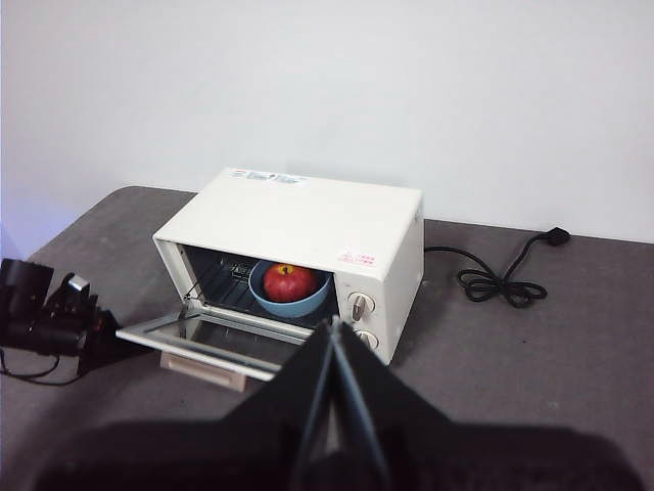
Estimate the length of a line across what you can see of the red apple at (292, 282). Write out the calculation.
Actual span ~ 7.6 cm
Opposite edges: (264, 282), (317, 282)
Span in the image = 317 - 264 = 53 px
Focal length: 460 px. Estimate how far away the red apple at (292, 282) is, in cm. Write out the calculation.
Distance from the camera = focal length * actual span / span in the image = 460 * 7.6 / 53 = 66.0 cm
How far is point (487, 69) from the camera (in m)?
0.743
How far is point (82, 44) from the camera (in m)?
0.975
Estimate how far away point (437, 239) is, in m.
0.925
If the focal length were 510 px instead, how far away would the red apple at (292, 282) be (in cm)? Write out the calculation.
Distance from the camera = focal length * actual span / span in the image = 510 * 7.6 / 53 = 73.1 cm
